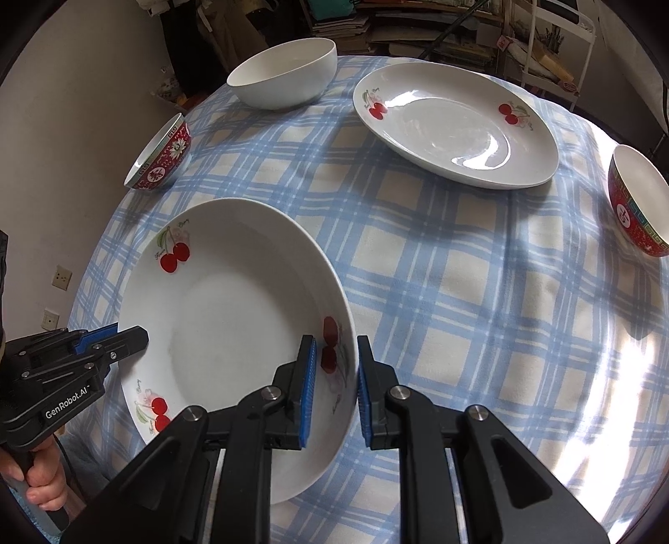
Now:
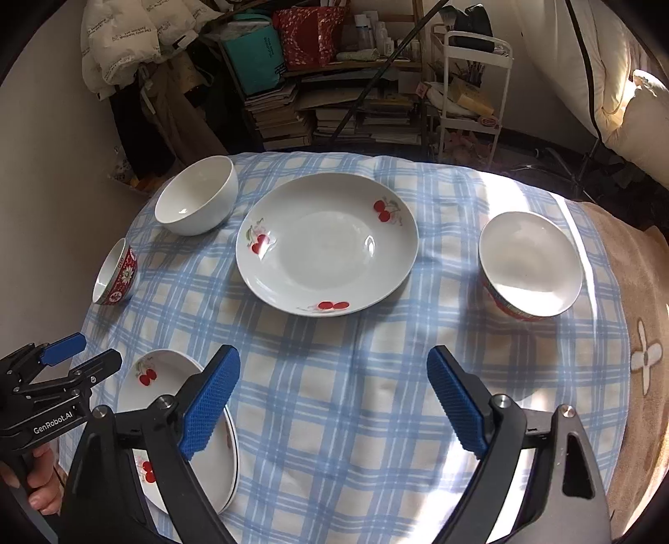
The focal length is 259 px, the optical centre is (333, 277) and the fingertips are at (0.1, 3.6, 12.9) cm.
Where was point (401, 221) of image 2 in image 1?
[532, 126]
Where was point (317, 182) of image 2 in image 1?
[437, 71]
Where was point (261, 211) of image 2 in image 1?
[376, 82]
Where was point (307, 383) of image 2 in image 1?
[452, 277]
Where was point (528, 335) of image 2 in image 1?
[644, 272]
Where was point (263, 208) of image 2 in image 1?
[377, 80]
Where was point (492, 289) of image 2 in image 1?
[632, 204]
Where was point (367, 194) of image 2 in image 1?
[491, 95]
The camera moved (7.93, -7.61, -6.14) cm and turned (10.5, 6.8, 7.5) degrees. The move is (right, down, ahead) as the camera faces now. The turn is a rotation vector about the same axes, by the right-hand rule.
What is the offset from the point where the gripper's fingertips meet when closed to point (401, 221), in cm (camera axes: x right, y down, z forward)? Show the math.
Same point in image 1: (532, 126)
Lens distortion: too large to triangulate
Depth ~ 27.2 cm
Right of the camera ~ 7.5 cm
Down from the camera ~ -6.2 cm
Offset = (right, down, depth) - fingertips = (7.5, -6.2, 27.2) - (0.1, 3.6, 12.9) = (7.4, -9.8, 14.3) cm
Between the fingers? no
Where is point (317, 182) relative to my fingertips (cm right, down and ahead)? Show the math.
Same point in image 1: (437, 71)
Lens distortion: too large to triangulate
Depth ~ 30.5 cm
Right of the camera ~ -2.0 cm
Down from the camera ~ -11.8 cm
Offset = (right, down, depth) - fingertips = (-2.0, -11.8, 30.5) - (0.1, 3.6, 12.9) = (-2.1, -15.4, 17.6) cm
Between the fingers? no
